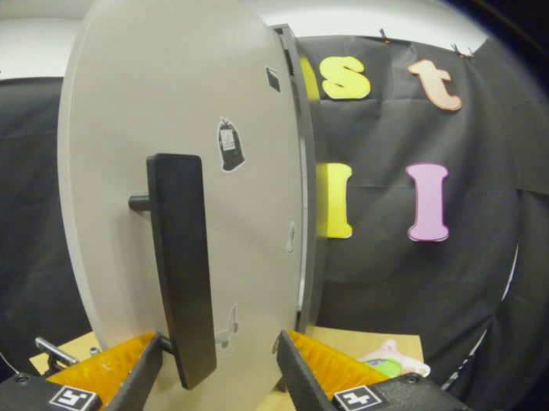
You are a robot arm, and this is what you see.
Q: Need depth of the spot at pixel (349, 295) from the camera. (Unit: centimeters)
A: 83.1 centimeters
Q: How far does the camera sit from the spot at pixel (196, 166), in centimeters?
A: 12.6 centimeters
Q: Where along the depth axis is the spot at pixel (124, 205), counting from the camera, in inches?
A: 4.3 inches
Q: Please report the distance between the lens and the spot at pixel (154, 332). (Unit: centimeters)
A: 12.0 centimeters
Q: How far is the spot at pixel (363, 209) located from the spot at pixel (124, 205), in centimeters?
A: 81.4 centimeters
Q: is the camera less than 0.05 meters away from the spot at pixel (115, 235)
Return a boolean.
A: False
